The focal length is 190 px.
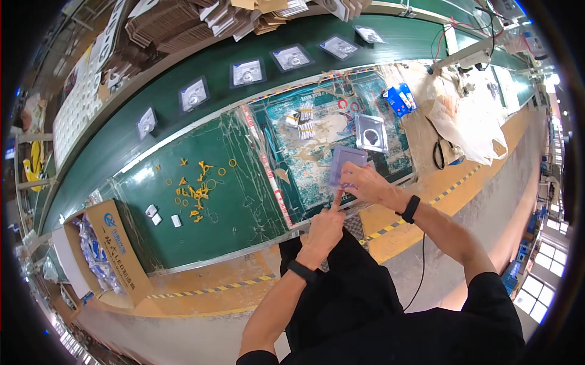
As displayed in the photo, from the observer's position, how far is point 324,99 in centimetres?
48.3

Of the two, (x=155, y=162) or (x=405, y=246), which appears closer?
(x=155, y=162)

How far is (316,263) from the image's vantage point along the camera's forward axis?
371mm

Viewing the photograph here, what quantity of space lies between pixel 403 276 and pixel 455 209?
935mm

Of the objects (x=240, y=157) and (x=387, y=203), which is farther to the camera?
(x=240, y=157)

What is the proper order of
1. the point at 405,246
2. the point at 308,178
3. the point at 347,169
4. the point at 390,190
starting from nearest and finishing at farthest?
1. the point at 390,190
2. the point at 347,169
3. the point at 308,178
4. the point at 405,246

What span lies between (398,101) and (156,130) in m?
0.757

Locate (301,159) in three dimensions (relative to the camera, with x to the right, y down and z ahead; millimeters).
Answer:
(27, -55, 501)

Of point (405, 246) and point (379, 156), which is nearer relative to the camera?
point (379, 156)

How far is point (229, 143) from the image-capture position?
48.4 cm

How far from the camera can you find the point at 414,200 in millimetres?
353

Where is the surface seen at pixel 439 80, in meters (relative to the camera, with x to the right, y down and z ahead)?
(0.584, -0.391, 0.481)

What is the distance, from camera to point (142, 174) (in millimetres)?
470

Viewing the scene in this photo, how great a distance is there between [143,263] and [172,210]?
0.999 feet

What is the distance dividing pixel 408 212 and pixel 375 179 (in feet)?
0.360

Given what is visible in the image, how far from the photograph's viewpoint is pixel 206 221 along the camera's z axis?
505 millimetres

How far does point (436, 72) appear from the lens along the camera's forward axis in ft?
1.535

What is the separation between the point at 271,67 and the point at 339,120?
250 millimetres

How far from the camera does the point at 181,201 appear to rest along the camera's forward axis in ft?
1.611

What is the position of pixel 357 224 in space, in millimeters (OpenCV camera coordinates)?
(512, 338, 1342)

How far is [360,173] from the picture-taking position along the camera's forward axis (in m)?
0.417

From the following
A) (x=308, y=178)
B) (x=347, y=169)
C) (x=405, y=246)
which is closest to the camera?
(x=347, y=169)

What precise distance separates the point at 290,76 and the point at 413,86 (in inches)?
16.85
